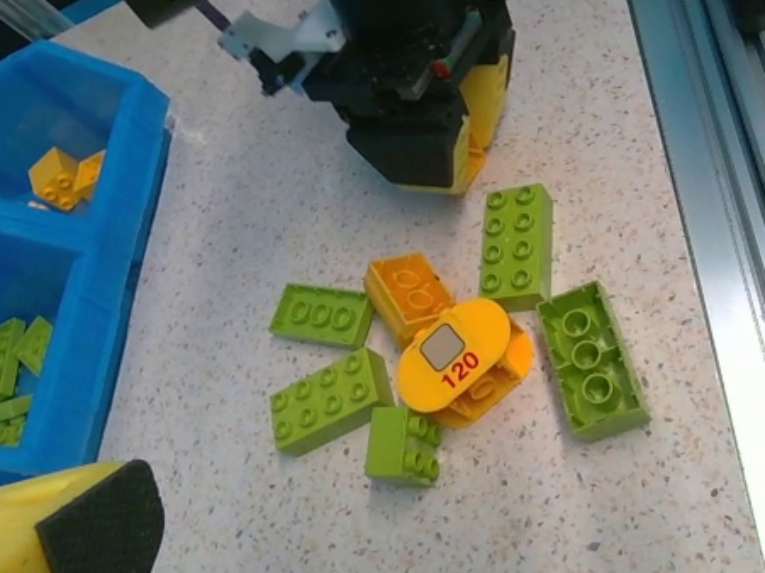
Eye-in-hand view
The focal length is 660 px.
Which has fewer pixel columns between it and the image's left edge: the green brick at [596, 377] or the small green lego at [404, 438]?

The small green lego

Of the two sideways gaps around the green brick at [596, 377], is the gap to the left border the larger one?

Yes

